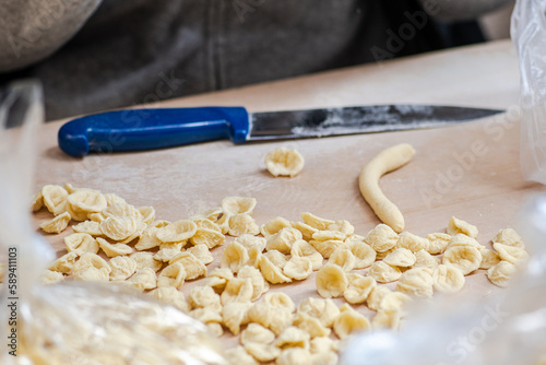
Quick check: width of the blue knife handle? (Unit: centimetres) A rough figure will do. approx. 2cm
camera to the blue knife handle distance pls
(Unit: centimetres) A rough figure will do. approx. 57cm
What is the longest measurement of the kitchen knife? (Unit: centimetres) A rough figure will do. approx. 28cm
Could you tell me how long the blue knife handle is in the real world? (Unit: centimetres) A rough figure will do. approx. 12cm
